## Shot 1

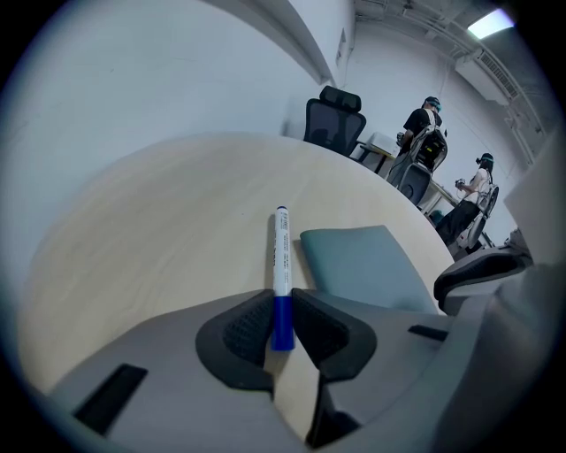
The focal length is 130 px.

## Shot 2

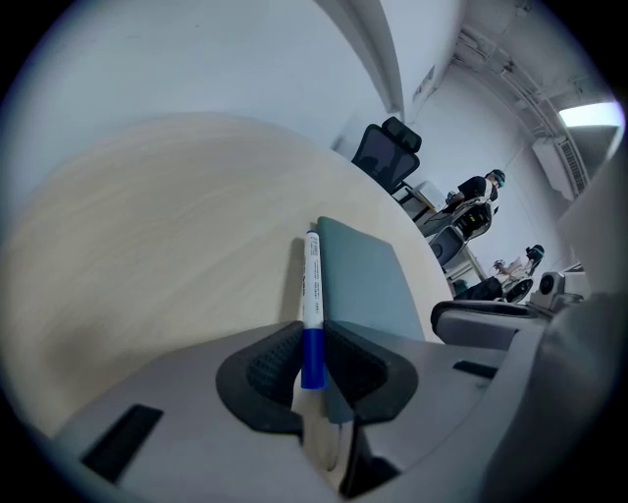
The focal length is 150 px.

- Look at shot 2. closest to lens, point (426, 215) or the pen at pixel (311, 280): The pen at pixel (311, 280).
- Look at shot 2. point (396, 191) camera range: 202.4 cm.
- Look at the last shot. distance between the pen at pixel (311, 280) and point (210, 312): 8.4 cm.
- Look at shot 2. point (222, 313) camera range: 9.8 cm.
